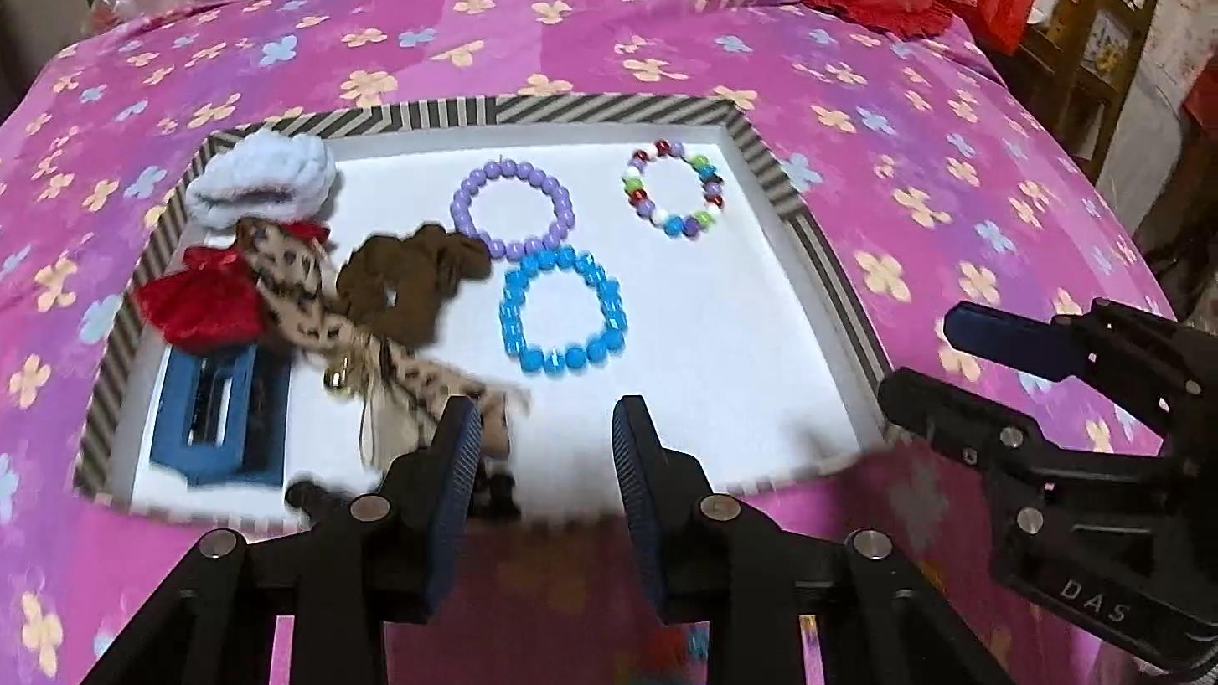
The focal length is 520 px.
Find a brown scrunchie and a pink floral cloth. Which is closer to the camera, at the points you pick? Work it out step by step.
Brown scrunchie: at (424, 265), depth: about 19.9 cm
Pink floral cloth: at (941, 194), depth: about 31.3 cm
Comparison: 19.9 < 31.3
Closer to the camera: brown scrunchie
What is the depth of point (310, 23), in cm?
45.9
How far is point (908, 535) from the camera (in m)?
0.162
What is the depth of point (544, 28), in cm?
39.9
